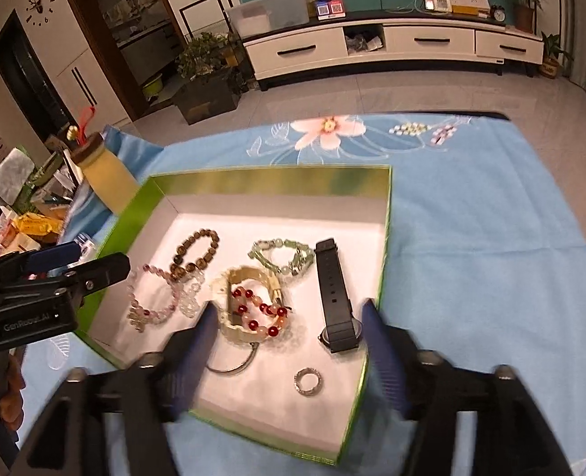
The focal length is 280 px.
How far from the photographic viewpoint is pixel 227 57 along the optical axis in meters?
1.55

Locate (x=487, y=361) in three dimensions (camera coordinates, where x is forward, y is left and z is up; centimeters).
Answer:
(15.8, -15.0, -9.6)

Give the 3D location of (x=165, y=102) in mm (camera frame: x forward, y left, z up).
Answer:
(2235, 1230, 1310)

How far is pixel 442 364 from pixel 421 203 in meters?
0.22

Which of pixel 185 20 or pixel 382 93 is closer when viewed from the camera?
pixel 382 93

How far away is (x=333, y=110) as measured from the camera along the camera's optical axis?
1302 millimetres

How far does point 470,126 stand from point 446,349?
12.60 inches

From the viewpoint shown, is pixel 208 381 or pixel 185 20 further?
pixel 185 20

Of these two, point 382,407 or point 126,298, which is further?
point 126,298

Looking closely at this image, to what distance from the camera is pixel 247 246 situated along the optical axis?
28.7 cm

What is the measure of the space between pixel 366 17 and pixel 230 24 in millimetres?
951

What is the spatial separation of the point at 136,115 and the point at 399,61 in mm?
2354

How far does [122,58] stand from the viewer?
6.105 ft

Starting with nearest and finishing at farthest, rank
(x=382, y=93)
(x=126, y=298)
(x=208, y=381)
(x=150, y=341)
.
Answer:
(x=208, y=381) → (x=150, y=341) → (x=126, y=298) → (x=382, y=93)

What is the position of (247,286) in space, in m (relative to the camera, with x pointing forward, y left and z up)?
(0.256, 0.043, -0.046)

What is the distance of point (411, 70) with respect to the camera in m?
1.42

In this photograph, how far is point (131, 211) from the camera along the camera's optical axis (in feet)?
0.92

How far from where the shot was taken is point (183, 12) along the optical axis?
4.485 ft

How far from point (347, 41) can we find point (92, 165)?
1591mm

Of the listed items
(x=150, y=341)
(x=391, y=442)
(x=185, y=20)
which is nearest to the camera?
(x=391, y=442)

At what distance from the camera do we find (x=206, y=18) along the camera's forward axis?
4.665 ft

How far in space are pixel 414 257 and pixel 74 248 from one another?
12.11 inches

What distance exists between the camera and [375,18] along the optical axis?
1.15 metres
